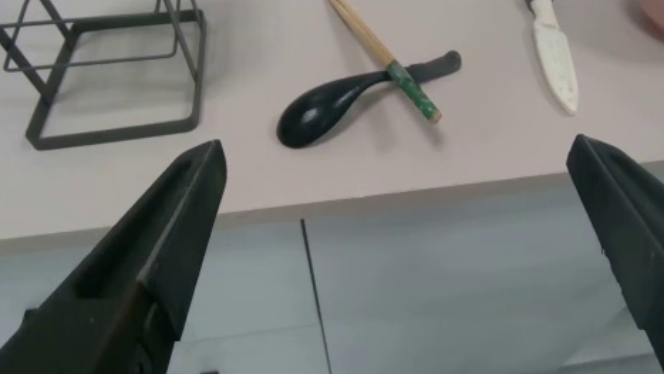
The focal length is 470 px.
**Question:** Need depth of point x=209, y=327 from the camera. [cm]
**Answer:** 48.6

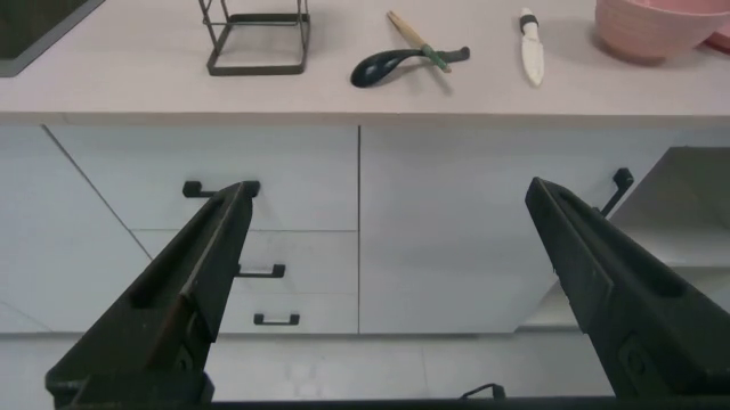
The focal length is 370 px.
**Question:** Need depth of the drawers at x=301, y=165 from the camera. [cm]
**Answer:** 49.2

